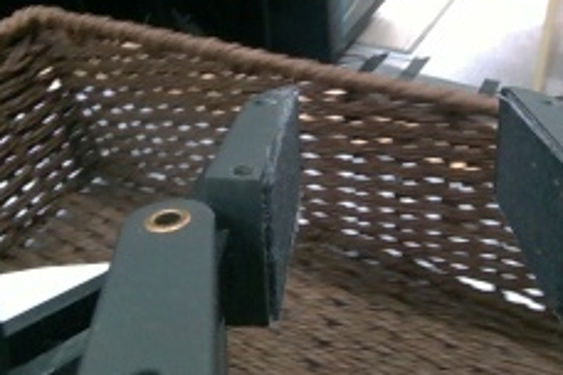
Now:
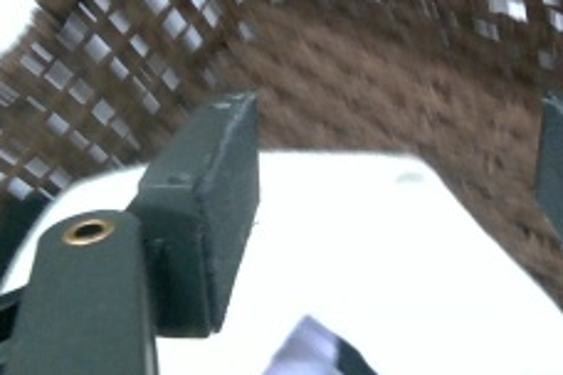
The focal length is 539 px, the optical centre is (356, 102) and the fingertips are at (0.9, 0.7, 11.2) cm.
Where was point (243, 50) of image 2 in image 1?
[54, 221]
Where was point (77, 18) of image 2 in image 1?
out of view
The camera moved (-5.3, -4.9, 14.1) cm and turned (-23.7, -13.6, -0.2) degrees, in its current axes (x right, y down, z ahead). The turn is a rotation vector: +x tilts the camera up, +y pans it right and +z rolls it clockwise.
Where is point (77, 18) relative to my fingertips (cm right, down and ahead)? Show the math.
Same point in image 1: out of view, so can't triangulate
Estimated depth ~ 15.0 cm
Right of the camera = (x - centre x) * depth / focal length = (77 - 356) * 15.0 / 539 = -7.8 cm
Down from the camera = (y - centre y) * depth / focal length = (18 - 102) * 15.0 / 539 = -2.3 cm
Offset = (right, down, depth) - fingertips = (-7.8, -2.3, 15.0) - (0.9, 0.7, 11.2) = (-8.7, -3.0, 3.8) cm
Would closing now pinch that exact spot? no
